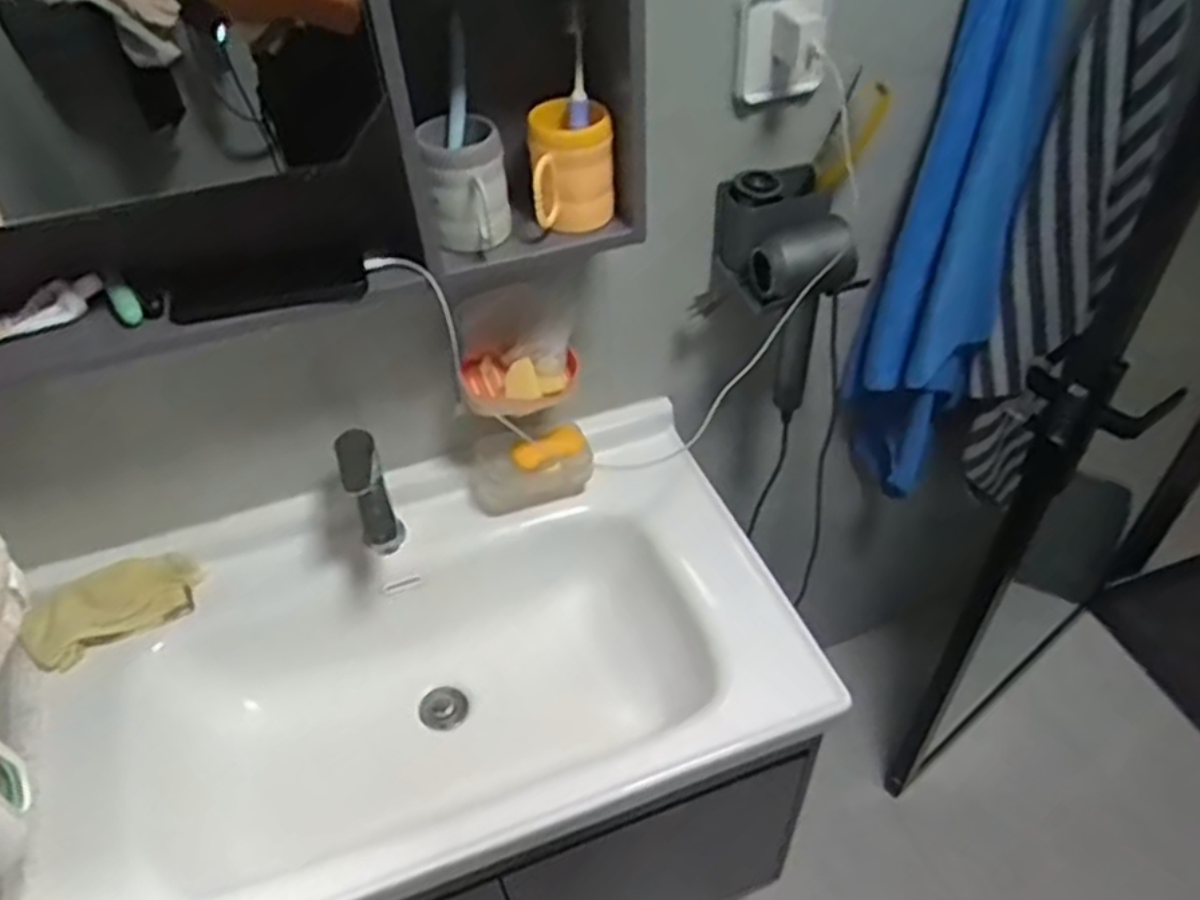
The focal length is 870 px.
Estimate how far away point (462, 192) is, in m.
0.759
